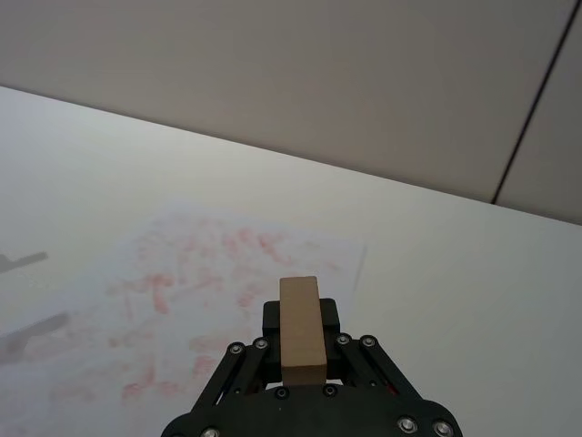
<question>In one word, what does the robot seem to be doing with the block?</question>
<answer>Holding</answer>
<question>Figure out whether the spot at column 302, row 336 or the spot at column 63, row 274 is nearer the camera.</question>
<answer>Out of the spot at column 63, row 274 and the spot at column 302, row 336, closest to the camera is the spot at column 302, row 336.</answer>
<question>What's the z-distance of the spot at column 493, row 57 from the camera in mm?</question>
<answer>The depth of the spot at column 493, row 57 is 337 mm.</answer>
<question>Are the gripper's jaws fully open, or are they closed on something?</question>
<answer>Closed on something</answer>
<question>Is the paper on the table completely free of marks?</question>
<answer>No, it has reddish smudges</answer>
